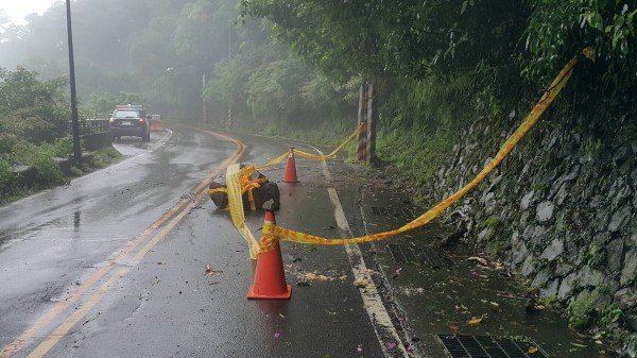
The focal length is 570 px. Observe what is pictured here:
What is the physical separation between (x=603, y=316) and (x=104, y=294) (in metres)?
4.77

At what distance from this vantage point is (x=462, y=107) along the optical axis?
37.0 feet

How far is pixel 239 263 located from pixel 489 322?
3.20m

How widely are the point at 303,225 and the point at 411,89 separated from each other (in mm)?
8522

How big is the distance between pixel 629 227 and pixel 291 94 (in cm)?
3454

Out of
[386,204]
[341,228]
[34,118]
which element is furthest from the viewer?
[34,118]

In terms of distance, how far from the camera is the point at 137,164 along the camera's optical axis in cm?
1945

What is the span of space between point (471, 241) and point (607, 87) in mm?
2826

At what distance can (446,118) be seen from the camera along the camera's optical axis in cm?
1234

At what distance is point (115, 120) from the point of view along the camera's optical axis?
32094 mm

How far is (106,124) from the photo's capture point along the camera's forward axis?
27234 millimetres

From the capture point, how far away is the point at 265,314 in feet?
17.6

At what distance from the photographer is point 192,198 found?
39.8 ft

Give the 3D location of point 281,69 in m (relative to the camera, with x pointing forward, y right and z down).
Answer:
(38.69, -2.51, -7.48)

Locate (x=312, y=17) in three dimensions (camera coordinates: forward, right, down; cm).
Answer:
(1781, -18, -508)

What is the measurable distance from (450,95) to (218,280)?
296 inches

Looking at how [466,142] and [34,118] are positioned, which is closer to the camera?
[466,142]

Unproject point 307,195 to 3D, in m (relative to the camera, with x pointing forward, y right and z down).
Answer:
(12.60, -0.25, 0.38)

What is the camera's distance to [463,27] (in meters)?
8.26

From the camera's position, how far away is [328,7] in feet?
40.2

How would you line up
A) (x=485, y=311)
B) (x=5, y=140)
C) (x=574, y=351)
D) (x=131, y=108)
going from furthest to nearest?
(x=131, y=108) → (x=5, y=140) → (x=485, y=311) → (x=574, y=351)

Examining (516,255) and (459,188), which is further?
(459,188)

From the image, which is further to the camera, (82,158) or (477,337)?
(82,158)
